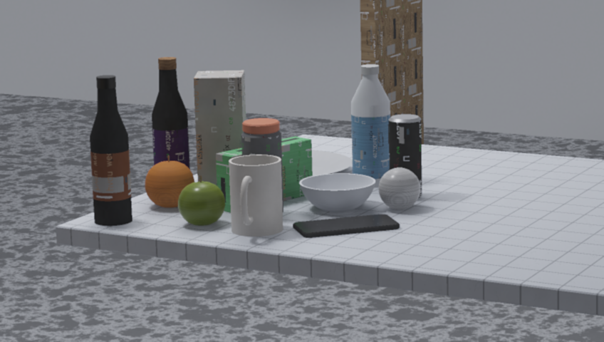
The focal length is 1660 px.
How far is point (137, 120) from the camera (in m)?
7.85
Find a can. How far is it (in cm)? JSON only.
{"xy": [406, 144], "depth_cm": 268.8}
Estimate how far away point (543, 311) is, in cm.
476.5
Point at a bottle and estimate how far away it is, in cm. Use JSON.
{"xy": [169, 117], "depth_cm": 273.8}
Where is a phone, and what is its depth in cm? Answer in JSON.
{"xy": [345, 226], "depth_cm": 252.5}
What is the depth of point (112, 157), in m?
2.58
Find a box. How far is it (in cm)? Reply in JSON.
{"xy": [217, 117], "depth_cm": 271.5}
